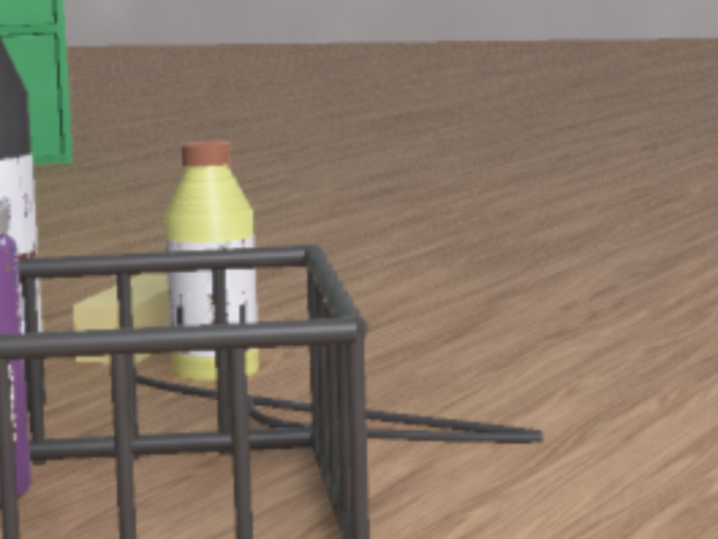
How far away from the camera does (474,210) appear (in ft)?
6.039

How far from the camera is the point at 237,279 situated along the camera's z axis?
1.157 metres

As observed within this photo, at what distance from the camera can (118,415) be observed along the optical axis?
777 mm

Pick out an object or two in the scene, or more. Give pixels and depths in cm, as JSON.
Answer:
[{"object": "bottle", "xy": [208, 224], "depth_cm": 114.4}]

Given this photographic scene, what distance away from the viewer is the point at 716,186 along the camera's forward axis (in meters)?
1.957

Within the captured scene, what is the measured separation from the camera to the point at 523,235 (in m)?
1.683

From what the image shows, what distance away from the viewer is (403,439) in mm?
1010

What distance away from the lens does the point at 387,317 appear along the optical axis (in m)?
1.340
